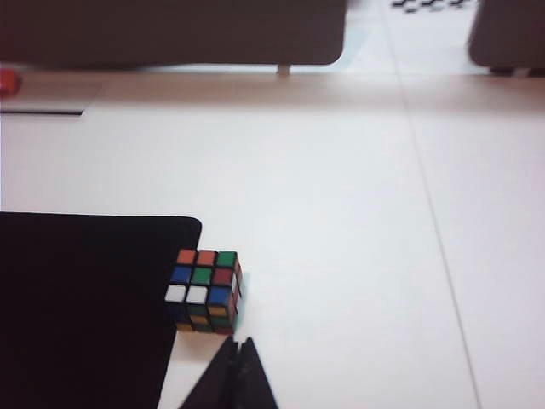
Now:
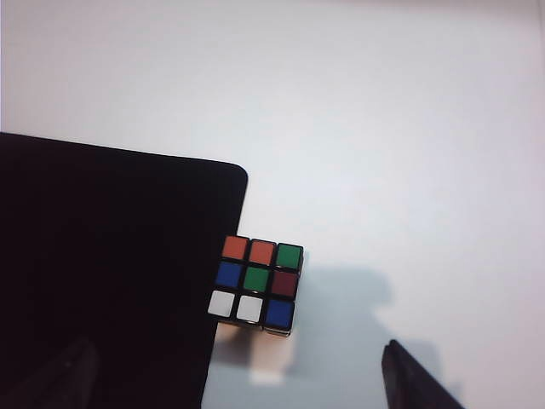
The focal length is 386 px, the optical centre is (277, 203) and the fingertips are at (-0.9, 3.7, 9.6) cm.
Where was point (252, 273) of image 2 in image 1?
[199, 271]
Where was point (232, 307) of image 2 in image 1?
[184, 295]
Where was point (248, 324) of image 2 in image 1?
[196, 307]
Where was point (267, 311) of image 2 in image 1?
[210, 295]
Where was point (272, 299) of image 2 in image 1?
[213, 287]
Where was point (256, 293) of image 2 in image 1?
[202, 284]
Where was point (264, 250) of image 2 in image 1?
[208, 256]
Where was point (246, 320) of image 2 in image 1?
[194, 303]
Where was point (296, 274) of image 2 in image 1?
[232, 270]
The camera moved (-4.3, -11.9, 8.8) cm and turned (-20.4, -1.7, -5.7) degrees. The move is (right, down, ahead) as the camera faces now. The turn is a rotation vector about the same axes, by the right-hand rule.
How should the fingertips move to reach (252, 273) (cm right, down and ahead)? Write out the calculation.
Same point in image 1: (199, 271)
Lens distortion: small
Corrected for the turn = (199, 271) rotated by (20.4, 1.7, 5.7) degrees = (211, 125)
Parallax in y = 125 - 273 = -148 px
Pixels from centre = 125 - 203 = -78 px
Depth = (focal length * move down - pixels from centre * move ahead) / parallax = (386 * (-11.9) - (-78) * 8.8) / (-148) = (-4593.4 - (-686.4)) / (-148) = -3907 / (-148) = 26.4 cm
Right of the camera = (x - centre x) * depth / focal length = (252 - 277) * 26.4 / 386 = -1.7 cm
Down from the camera = (y - centre y) * depth / focal length = (273 - 203) * 26.4 / 386 = 4.8 cm
Offset = (right, down, depth) - fingertips = (-1.7, 4.8, 26.4) - (-0.9, 3.7, 9.6) = (-0.8, 1.1, 16.8) cm
Between the fingers? no
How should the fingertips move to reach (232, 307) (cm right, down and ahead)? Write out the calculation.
Same point in image 1: (184, 295)
Lens distortion: small
Corrected for the turn = (184, 295) rotated by (20.4, 1.7, 5.7) degrees = (196, 147)
Parallax in y = 147 - 307 = -160 px
Pixels from centre = 147 - 203 = -56 px
Depth = (focal length * move down - pixels from centre * move ahead) / parallax = (386 * (-11.9) - (-56) * 8.8) / (-160) = (-4593.4 - (-492.8)) / (-160) = -4100.6 / (-160) = 25.6 cm
Right of the camera = (x - centre x) * depth / focal length = (232 - 277) * 25.6 / 386 = -3.0 cm
Down from the camera = (y - centre y) * depth / focal length = (307 - 203) * 25.6 / 386 = 6.9 cm
Offset = (right, down, depth) - fingertips = (-3.0, 6.9, 25.6) - (-0.9, 3.7, 9.6) = (-2.1, 3.2, 16.0) cm
Between the fingers? no
